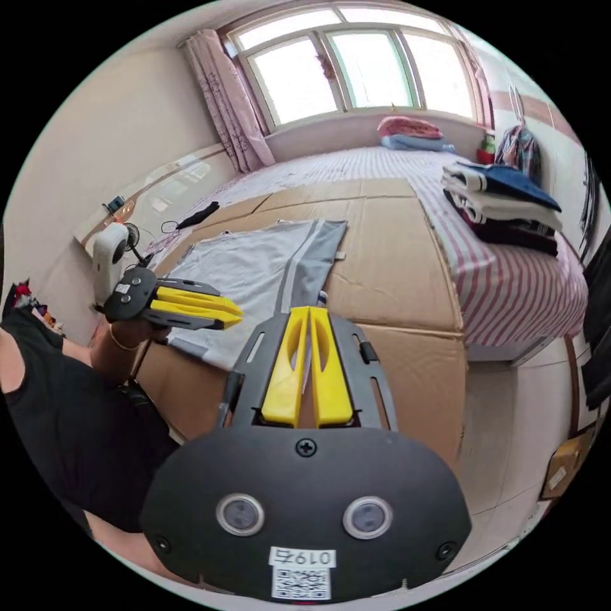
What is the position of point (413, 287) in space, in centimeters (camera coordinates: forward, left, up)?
(32.2, -21.6, 4.5)

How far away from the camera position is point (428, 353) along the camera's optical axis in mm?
247

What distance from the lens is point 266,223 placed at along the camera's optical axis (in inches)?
28.45

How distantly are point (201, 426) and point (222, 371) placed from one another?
12.6cm

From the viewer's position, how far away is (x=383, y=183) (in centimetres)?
72.7

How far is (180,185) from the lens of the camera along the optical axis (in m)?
1.536

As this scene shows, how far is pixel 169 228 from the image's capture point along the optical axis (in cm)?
146.0

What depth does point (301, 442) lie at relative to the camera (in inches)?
1.82

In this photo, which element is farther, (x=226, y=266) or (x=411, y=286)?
(x=226, y=266)

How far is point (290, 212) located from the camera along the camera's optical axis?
0.725m

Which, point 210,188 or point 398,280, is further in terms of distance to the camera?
point 210,188

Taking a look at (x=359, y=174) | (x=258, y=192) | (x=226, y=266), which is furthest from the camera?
(x=258, y=192)

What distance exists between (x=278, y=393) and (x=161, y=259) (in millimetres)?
1470

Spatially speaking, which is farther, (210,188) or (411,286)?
(210,188)

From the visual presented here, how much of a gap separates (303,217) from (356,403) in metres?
0.717

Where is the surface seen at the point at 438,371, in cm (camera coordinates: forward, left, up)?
(22.6, -20.8, -9.6)

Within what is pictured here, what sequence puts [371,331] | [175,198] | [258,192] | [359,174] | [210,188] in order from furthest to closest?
1. [210,188]
2. [175,198]
3. [258,192]
4. [359,174]
5. [371,331]

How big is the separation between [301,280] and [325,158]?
2.189 metres

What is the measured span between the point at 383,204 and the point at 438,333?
54.9 cm

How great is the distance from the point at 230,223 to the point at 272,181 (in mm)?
959

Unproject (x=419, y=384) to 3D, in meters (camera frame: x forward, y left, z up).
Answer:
(0.227, -0.173, -0.112)

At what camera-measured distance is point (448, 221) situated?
455mm

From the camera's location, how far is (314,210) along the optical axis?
0.677 meters
